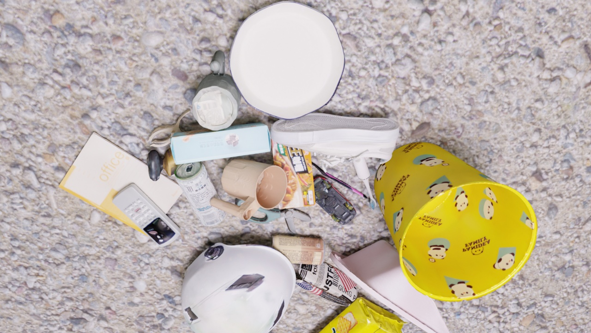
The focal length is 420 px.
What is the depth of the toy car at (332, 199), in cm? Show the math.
Opposite edges: (314, 177), (354, 217)
Real span across the line of sight: about 12.1 cm
Span in the image = sqrt((354 - 314)^2 + (217 - 177)^2) = 57 px
Depth = focal length * real span / span in the image = 420 * 12.1 / 57 = 89.2 cm
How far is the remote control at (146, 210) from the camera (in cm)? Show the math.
Opposite edges: (120, 190), (173, 241)
Real span across the line of sight: about 15.2 cm
Span in the image = sqrt((173 - 120)^2 + (241 - 190)^2) = 74 px
Depth = focal length * real span / span in the image = 420 * 15.2 / 74 = 86.3 cm
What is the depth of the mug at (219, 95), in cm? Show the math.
Opposite edges: (224, 53), (196, 119)
Real span across the line of sight: about 12.8 cm
Span in the image = sqrt((224 - 196)^2 + (119 - 53)^2) = 72 px
Depth = focal length * real span / span in the image = 420 * 12.8 / 72 = 74.7 cm
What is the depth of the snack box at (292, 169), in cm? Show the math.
Opposite edges: (273, 140), (281, 208)
Real span across the line of sight: about 13.8 cm
Span in the image = sqrt((281 - 273)^2 + (208 - 140)^2) = 68 px
Depth = focal length * real span / span in the image = 420 * 13.8 / 68 = 85.2 cm
